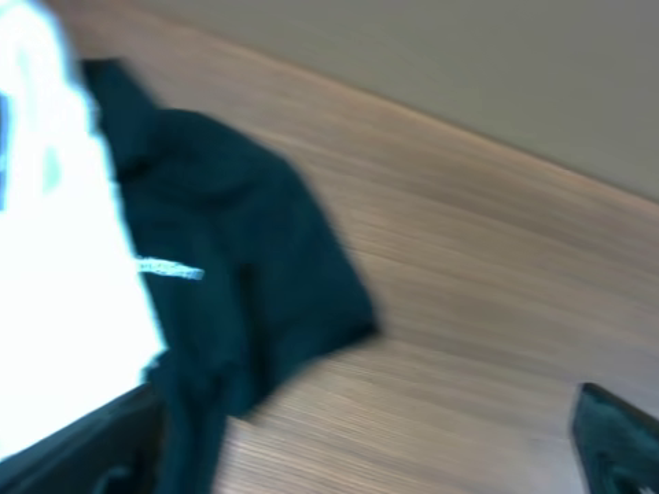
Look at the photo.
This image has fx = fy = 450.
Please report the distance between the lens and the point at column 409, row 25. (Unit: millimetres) Around 374 millimetres.
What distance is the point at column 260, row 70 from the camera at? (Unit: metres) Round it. I'd estimate 0.45 metres.
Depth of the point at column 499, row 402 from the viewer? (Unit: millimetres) The camera is 333 millimetres from the point at column 499, row 402.
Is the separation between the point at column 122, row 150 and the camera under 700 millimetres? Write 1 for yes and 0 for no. 1
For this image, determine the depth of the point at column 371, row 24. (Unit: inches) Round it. It's roughly 15 inches from the lens.
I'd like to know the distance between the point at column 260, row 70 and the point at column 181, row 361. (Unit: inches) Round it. approx 11 inches
